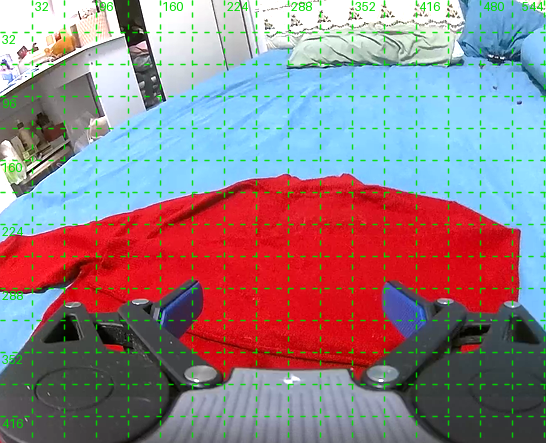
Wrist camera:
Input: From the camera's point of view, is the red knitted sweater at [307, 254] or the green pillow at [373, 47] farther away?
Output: The green pillow
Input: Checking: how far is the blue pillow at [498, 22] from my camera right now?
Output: Approximately 77.4 centimetres
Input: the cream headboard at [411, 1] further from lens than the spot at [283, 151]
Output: Yes
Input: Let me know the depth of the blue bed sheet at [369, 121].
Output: Approximately 52.3 centimetres
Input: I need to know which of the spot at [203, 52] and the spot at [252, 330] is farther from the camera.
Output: The spot at [203, 52]
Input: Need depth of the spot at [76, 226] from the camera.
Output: Approximately 40.6 centimetres
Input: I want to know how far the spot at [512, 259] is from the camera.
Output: Approximately 20.8 centimetres
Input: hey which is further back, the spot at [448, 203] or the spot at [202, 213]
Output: The spot at [202, 213]
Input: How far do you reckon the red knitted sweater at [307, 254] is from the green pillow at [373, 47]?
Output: Approximately 93.5 centimetres
